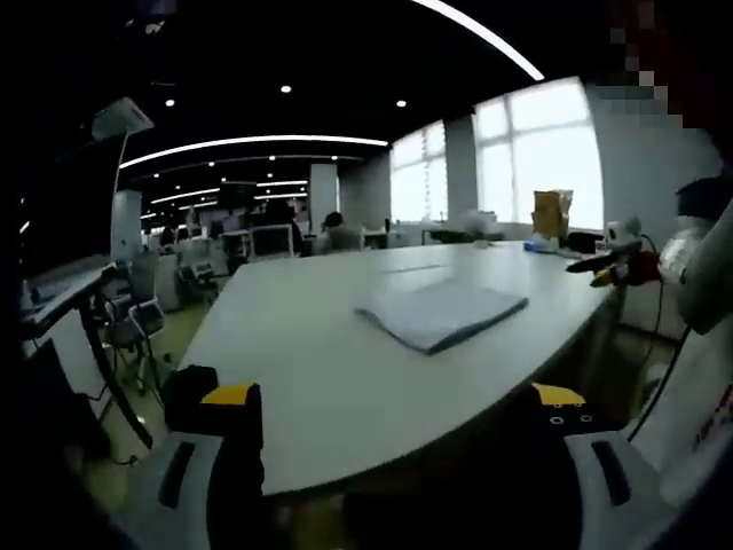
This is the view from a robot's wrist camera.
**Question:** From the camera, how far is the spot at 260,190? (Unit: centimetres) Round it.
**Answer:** I'd say 570 centimetres.

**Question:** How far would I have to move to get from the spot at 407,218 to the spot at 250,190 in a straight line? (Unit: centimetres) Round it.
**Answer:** About 296 centimetres apart.

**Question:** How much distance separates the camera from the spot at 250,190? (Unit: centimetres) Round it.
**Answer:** It's 271 centimetres away.

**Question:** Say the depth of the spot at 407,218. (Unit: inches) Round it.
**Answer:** Approximately 184 inches.

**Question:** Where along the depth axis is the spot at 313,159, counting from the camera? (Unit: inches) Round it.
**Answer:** Depth: 217 inches.

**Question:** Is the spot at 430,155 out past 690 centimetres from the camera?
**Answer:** no

